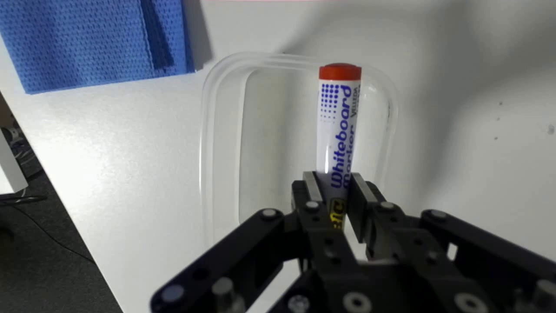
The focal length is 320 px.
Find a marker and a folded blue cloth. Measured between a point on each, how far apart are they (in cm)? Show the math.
Marker: pixel (336, 117), depth ≈ 14.6 cm
Folded blue cloth: pixel (95, 43), depth ≈ 22.1 cm
Difference across the image ≈ 16.6 cm
Depth difference = 22.1 - 14.6 = 7.5 cm
Distance = sqrt(difference across the image^2 + depth difference^2) = sqrt(16.6^2 + 7.5^2) = 18.2 cm
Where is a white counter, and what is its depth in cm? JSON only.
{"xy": [143, 173], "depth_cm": 26.7}
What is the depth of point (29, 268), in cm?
153.3
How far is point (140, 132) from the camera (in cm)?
25.3
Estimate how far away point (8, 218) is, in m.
1.42
